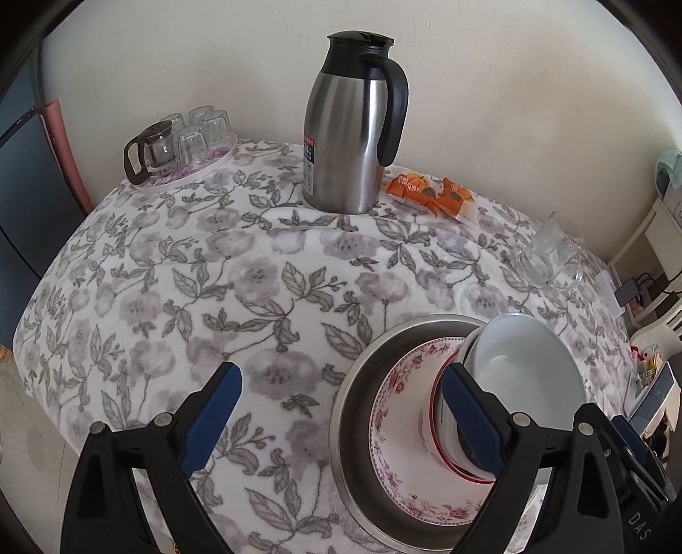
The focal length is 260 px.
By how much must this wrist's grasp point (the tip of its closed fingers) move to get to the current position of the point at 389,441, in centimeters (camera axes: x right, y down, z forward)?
(4.2, 9.1, 6.3)

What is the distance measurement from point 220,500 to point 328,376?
0.178 metres

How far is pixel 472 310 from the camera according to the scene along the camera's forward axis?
31.8 centimetres

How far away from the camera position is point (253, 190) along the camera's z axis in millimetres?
411

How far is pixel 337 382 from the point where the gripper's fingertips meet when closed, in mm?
137

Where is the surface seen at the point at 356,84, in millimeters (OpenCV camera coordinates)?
(19, -245, 235)

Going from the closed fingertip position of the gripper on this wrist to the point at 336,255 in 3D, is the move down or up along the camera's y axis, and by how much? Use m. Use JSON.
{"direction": "up", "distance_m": 0.084}

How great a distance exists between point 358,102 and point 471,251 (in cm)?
26.7

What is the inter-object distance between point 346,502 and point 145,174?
642mm

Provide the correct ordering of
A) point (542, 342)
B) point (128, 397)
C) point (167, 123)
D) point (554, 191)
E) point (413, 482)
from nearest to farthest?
point (542, 342)
point (413, 482)
point (128, 397)
point (167, 123)
point (554, 191)

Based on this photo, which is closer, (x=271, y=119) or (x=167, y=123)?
(x=167, y=123)

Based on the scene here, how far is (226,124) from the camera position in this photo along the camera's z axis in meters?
0.442

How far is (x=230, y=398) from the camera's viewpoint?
3.88 inches

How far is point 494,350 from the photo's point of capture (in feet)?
0.496

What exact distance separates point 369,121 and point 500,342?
286mm

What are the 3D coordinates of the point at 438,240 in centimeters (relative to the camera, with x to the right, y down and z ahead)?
(14.9, -8.0, 37.0)

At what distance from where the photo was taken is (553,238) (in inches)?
11.45

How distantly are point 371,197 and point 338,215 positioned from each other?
6.1 cm

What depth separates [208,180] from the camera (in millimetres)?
427

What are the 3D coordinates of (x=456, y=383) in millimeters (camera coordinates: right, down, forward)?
(48, 37, 97)

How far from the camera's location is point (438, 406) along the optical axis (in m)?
0.158

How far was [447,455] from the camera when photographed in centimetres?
13.4

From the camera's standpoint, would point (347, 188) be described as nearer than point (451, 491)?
No

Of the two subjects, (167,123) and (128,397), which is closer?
(128,397)

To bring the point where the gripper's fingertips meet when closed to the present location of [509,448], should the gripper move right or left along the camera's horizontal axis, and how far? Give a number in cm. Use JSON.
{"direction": "right", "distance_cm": 5.3}

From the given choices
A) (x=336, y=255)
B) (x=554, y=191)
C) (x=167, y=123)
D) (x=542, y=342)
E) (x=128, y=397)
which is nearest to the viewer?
(x=542, y=342)

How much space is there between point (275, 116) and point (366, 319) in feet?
1.662
